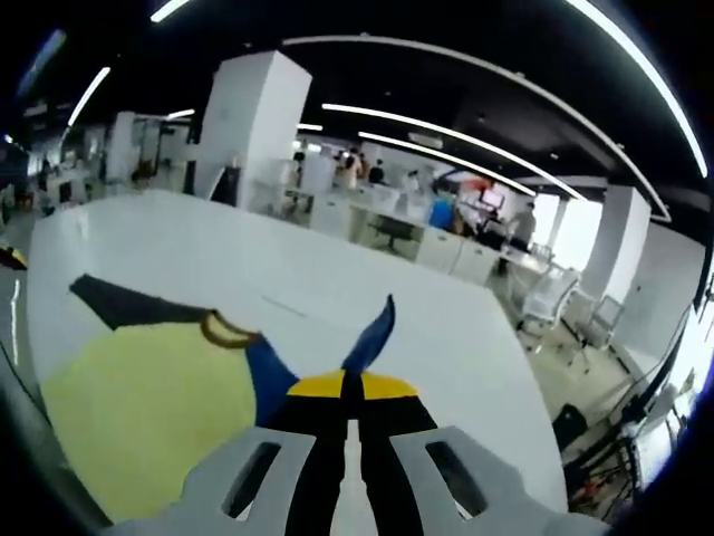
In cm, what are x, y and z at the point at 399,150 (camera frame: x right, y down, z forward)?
(155.3, -393.3, 707.4)

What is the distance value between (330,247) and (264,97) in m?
2.554

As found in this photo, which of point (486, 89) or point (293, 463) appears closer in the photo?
point (293, 463)

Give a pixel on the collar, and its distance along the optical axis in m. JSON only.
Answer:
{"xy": [223, 327], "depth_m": 0.401}

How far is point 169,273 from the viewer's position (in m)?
0.498

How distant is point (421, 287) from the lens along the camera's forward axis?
0.812 m

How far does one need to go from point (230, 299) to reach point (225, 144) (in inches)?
114.72

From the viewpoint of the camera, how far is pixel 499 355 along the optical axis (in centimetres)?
51.7

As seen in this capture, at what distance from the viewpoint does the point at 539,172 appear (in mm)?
3874

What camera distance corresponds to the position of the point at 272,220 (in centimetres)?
113.7

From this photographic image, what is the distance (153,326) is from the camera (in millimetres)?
326

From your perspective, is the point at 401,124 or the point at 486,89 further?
the point at 401,124

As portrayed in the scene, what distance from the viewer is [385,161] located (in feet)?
24.644

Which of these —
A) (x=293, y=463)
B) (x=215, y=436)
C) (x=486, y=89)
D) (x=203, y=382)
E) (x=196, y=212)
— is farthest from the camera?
(x=486, y=89)

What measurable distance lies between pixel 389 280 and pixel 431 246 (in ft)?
5.240

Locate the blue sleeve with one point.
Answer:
(374, 329)

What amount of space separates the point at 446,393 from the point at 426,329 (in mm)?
211

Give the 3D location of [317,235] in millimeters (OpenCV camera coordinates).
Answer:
(-165, -154, 1077)

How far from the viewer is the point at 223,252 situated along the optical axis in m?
0.691
